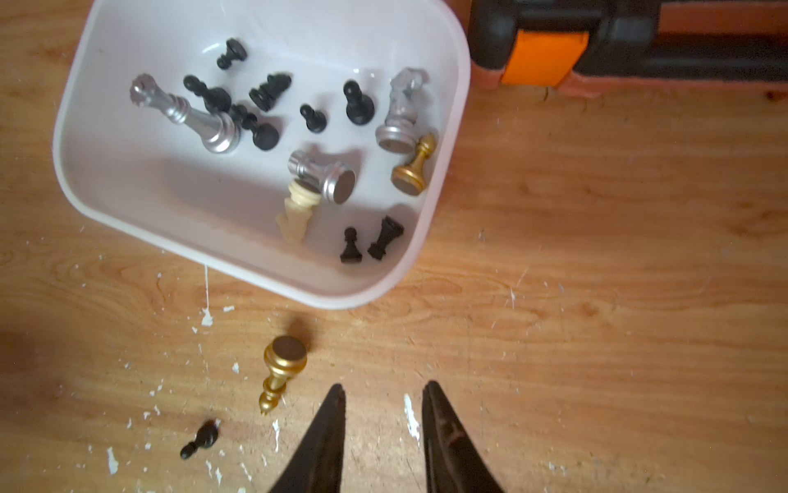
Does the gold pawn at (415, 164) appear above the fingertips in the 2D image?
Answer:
yes
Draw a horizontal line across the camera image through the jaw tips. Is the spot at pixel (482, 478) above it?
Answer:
no
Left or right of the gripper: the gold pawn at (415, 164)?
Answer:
right
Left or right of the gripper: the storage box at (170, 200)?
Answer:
left
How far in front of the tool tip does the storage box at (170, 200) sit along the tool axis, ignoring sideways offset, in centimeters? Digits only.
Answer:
16.0
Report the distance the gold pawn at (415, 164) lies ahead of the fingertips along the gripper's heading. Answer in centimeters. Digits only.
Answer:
12.3
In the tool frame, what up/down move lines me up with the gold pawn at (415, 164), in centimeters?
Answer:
up 4.7
